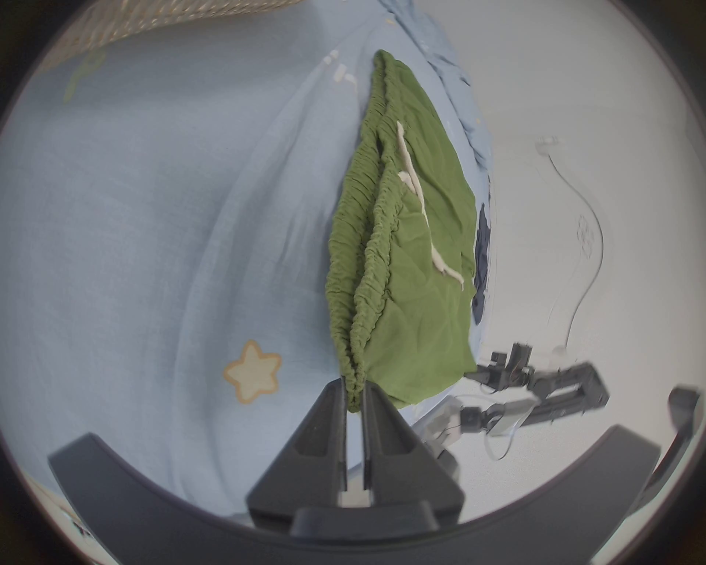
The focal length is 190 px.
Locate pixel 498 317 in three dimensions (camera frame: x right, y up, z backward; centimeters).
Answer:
(74.2, -17.8, -81.9)

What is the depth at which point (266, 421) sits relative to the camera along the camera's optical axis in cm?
10.0

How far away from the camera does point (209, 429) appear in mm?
73

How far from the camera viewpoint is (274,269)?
10.2 centimetres

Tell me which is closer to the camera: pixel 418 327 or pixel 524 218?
pixel 418 327

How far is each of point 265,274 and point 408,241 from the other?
0.105 metres

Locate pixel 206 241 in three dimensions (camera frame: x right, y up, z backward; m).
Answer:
(-0.069, 0.019, -0.075)

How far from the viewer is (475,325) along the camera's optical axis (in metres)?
0.683

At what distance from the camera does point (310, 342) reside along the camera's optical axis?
0.124 m

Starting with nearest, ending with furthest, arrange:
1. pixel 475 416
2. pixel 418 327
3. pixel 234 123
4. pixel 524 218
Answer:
1. pixel 234 123
2. pixel 418 327
3. pixel 475 416
4. pixel 524 218

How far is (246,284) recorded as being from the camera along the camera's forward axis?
9.1 cm

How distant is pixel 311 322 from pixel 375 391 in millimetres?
63

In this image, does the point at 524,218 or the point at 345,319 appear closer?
the point at 345,319

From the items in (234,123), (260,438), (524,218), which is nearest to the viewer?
(234,123)

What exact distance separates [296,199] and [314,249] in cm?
3.3

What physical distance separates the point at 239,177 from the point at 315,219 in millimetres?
52

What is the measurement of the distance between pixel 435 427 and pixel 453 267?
38.3 cm

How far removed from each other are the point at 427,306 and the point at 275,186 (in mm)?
141

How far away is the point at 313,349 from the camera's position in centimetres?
12.6

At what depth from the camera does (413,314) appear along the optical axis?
0.458 ft

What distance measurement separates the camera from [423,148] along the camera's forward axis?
0.189m

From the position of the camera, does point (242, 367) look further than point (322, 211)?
No

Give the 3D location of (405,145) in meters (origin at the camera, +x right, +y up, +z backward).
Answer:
(0.047, 0.123, -0.145)
